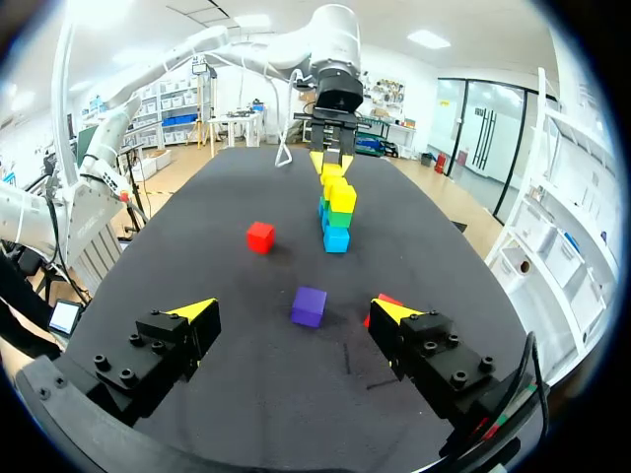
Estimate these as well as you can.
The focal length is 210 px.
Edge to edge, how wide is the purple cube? 30 millimetres
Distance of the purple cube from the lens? 190 millimetres
